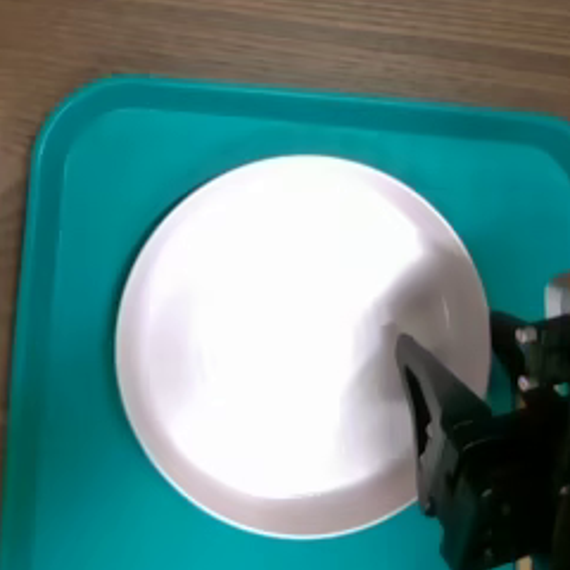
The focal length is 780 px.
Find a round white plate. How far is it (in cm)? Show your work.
Location: (307, 262)
Edge pixels: (198, 502), (399, 183)
Size in pixels = √((399 − 198)² + (502 − 183)²) = 377 px
Real size ≈ 18.6 cm
Distance = focal length × real size / size in pixels = 780 × 18.6 / 377 = 38.5 cm
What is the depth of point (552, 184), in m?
0.41
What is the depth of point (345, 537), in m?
0.40
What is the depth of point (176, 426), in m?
0.38
